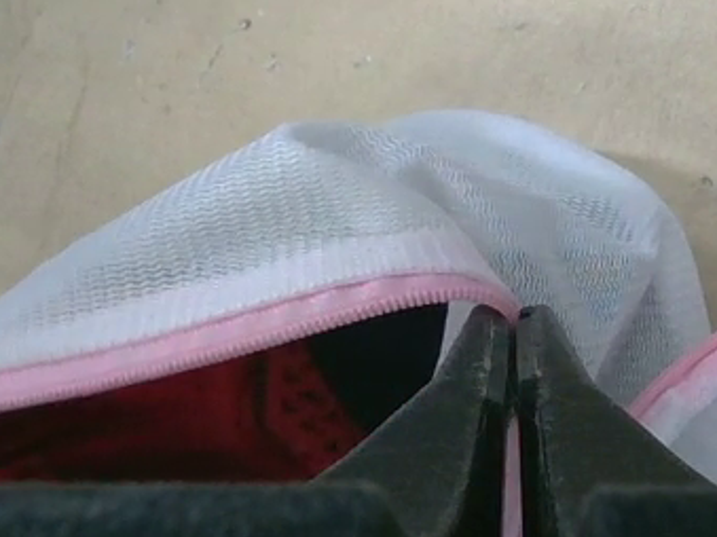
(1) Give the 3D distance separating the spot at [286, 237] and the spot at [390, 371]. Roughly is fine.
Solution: around 6 centimetres
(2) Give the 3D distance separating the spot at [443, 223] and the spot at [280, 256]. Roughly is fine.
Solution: around 3 centimetres
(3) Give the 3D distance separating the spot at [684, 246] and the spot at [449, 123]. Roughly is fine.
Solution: around 7 centimetres
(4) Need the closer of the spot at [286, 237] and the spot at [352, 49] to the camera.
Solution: the spot at [286, 237]
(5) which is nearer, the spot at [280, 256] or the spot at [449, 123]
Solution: the spot at [280, 256]
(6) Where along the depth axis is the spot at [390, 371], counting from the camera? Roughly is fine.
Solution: around 20 centimetres
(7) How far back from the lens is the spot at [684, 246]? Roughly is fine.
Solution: around 21 centimetres
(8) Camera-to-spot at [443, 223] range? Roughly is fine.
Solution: around 16 centimetres
